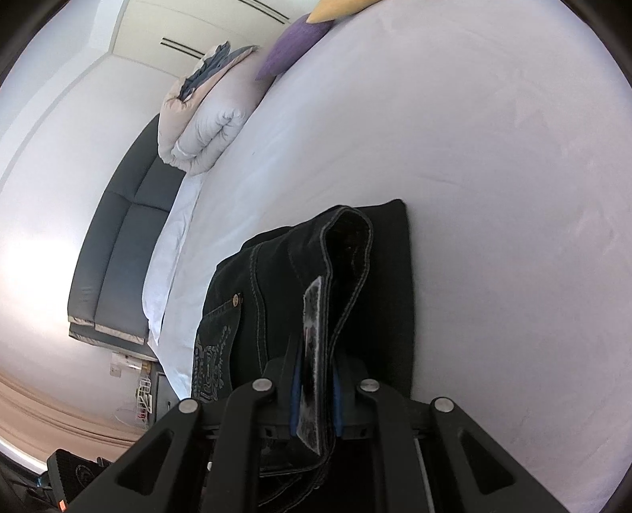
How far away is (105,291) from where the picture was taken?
40.96 inches

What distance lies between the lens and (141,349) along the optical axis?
1.106 meters

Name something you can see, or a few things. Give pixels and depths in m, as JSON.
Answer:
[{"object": "dark padded headboard", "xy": [119, 245], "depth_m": 1.145}, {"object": "jeans", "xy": [387, 277], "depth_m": 0.135}, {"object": "rolled white duvet", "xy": [207, 129], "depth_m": 0.842}, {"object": "white sheet", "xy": [495, 177], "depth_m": 0.105}]

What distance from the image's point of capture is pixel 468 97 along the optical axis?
0.429ft

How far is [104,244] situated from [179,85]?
1.025 metres

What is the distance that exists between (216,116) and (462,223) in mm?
970

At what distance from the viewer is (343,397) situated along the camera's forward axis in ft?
0.237

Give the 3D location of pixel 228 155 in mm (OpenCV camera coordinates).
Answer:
(-333, -391, 847)

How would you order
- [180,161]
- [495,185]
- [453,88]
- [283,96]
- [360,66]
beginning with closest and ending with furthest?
1. [495,185]
2. [453,88]
3. [360,66]
4. [283,96]
5. [180,161]

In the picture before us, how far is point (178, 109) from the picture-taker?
767 millimetres

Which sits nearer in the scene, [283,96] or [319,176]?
[319,176]

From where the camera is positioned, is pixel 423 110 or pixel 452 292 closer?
pixel 452 292

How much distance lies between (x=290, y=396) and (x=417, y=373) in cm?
6.8

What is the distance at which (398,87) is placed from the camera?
20.3 centimetres

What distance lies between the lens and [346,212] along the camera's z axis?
142 mm

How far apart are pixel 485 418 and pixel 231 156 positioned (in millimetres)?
929

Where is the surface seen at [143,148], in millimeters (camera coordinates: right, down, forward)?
(-1224, -796, 1316)

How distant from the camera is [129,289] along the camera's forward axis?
1133mm
